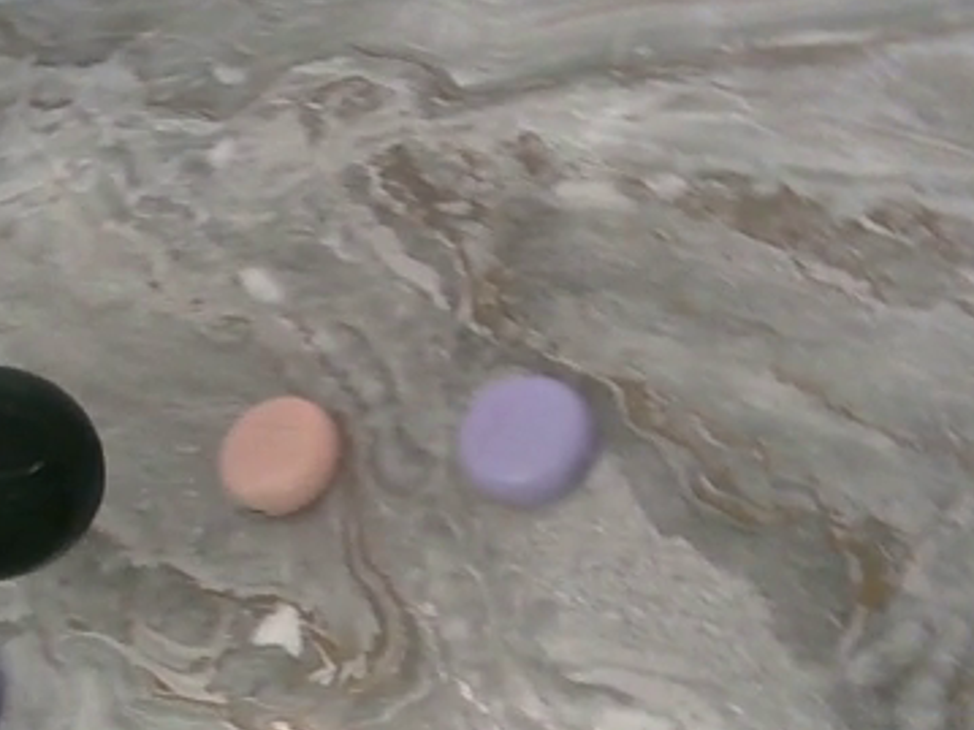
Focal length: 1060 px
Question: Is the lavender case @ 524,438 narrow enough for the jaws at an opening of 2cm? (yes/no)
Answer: no

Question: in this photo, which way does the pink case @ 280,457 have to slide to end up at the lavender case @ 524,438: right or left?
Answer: right

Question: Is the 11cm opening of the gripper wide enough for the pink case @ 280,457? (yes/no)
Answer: yes

